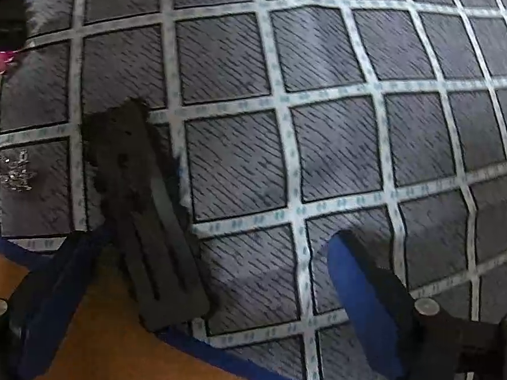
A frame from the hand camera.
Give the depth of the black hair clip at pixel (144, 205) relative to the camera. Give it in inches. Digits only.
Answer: 4.6
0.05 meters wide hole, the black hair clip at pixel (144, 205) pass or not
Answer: yep
